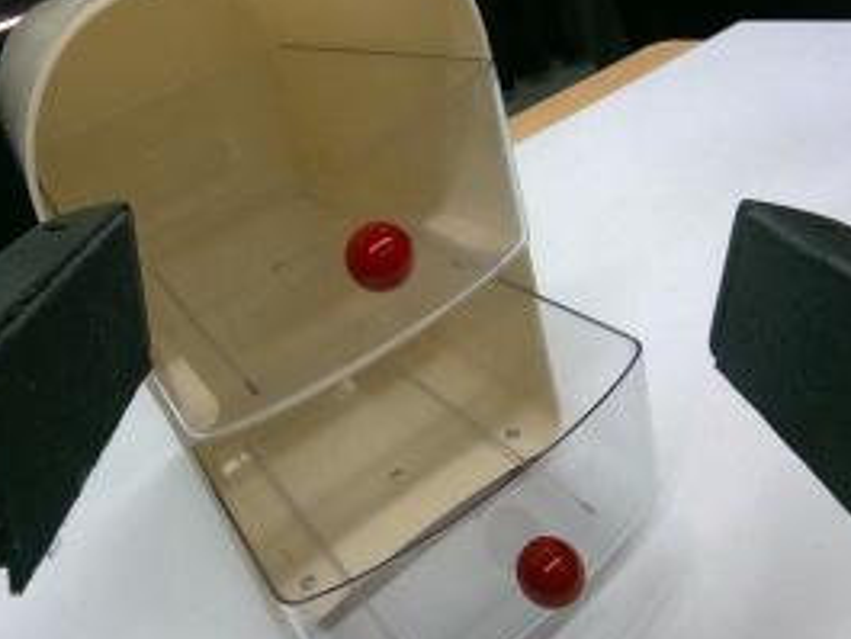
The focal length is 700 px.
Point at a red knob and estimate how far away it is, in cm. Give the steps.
Position in the image: (553, 569)
Opposite edges: (518, 573), (582, 573)
Size in pixels = 582 − 518 = 64 px
Actual size ≈ 1.6 cm
Depth = focal length × actual size ÷ size in pixels = 700 × 1.6 ÷ 64 = 17.5 cm
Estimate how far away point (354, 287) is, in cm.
19.0
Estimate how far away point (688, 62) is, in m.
0.62
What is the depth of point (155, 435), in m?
0.37
